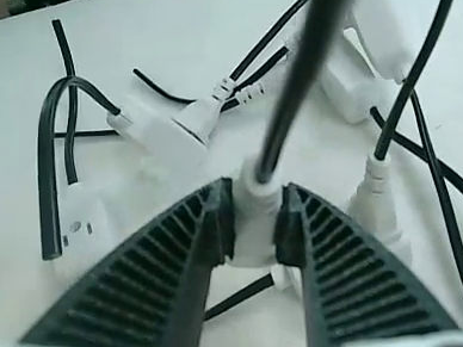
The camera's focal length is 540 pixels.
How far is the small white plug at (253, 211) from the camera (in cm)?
12.6
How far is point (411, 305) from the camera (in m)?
0.088
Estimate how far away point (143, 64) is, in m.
0.361
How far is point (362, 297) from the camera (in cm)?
9.1
